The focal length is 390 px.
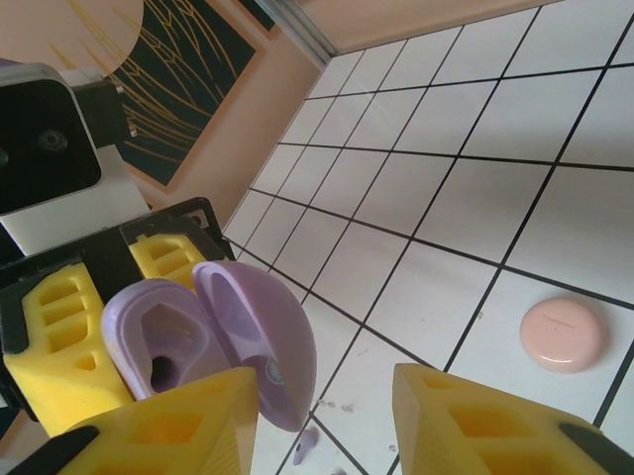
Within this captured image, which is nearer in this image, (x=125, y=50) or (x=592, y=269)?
(x=592, y=269)

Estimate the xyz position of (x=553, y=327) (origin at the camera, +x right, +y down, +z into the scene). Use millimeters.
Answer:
(154, 56, 253)

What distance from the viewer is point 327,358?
0.399 meters

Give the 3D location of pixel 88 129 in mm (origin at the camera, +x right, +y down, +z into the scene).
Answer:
(-87, -43, 148)

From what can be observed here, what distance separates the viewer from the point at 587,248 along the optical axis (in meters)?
0.279

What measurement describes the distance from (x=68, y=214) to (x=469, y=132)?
0.382m

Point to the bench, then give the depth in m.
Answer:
[495, 198], 0.352 m

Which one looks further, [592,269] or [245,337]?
[592,269]

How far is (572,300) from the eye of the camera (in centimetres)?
25.8

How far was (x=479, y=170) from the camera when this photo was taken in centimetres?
37.9

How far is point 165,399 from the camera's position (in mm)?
73

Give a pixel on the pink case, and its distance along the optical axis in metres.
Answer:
(563, 334), 0.247 metres

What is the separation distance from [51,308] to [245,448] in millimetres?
77

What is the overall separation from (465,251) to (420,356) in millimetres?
100

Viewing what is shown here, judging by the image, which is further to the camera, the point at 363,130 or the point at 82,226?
the point at 363,130

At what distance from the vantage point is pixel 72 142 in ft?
0.450

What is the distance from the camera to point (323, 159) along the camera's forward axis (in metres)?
0.592

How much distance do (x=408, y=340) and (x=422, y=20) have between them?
0.488 meters

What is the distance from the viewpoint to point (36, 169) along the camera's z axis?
0.135 meters
